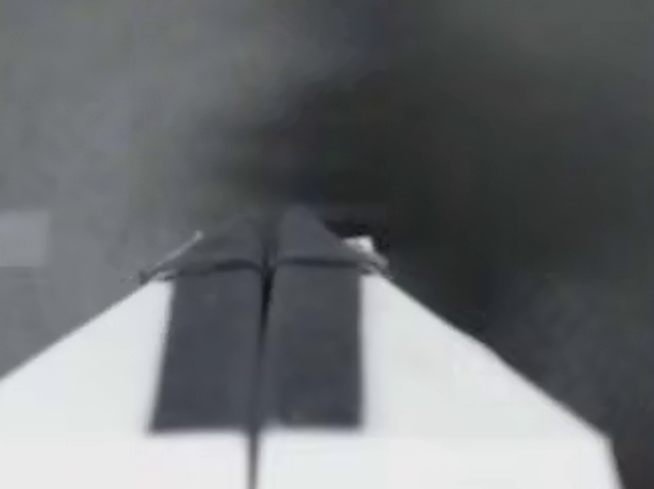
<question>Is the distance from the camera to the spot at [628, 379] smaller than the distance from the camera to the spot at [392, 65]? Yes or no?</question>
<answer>yes</answer>
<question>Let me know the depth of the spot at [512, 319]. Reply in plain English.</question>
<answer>The spot at [512, 319] sits about 384mm away.</answer>
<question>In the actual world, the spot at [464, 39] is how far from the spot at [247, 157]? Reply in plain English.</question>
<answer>The distance is about 91mm.</answer>
